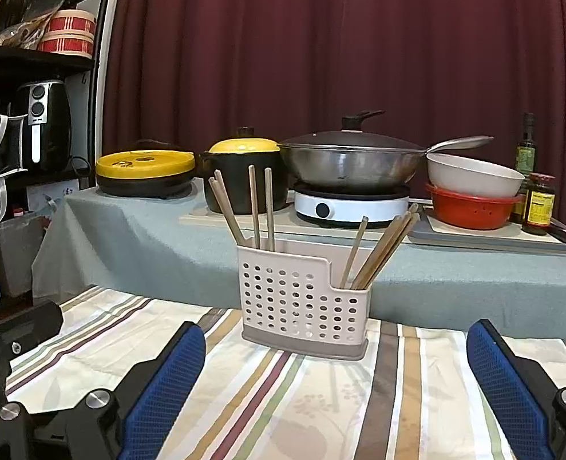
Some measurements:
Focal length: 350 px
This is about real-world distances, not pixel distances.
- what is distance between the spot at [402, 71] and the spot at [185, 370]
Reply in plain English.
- About 108.3 centimeters apart.
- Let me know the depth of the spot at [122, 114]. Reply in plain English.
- The spot at [122, 114] sits about 125.2 centimeters away.
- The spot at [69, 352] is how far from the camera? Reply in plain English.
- Around 44.1 centimeters.
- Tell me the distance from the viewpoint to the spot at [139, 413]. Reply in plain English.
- Estimated at 7.6 centimeters.
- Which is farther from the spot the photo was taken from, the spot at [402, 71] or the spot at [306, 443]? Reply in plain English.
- That would be the spot at [402, 71].
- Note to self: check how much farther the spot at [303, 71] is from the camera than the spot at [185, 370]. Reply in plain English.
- 99.0 centimeters more distance.
